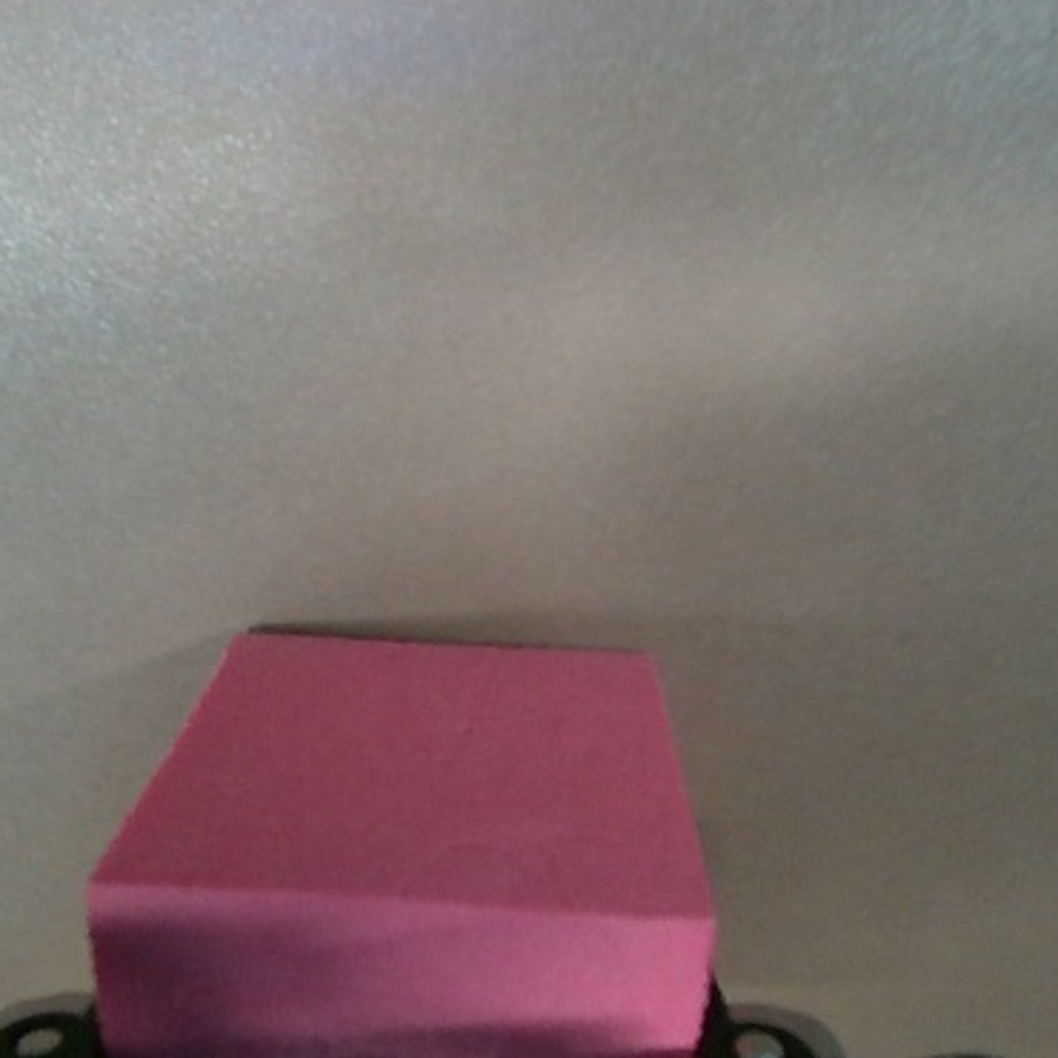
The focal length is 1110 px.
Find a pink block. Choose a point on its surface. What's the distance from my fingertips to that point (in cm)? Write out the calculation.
Where the fingertips would meet: pixel (428, 974), depth ~ 16.4 cm
Pink block: pixel (404, 902), depth ~ 10.5 cm
Forward = object depth - fingertip depth = 10.5 - 16.4 = -5.9 cm
Right of the fingertips ~ 0.2 cm
Down from the fingertips ~ -2.9 cm
Total distance = sqrt(forward**2 + right**2 + down**2) = sqrt((-5.9)**2 + 0.2**2 + (-2.9)**2) = 6.6 cm
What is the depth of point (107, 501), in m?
0.156
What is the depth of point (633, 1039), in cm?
10.9
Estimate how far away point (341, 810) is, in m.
0.118
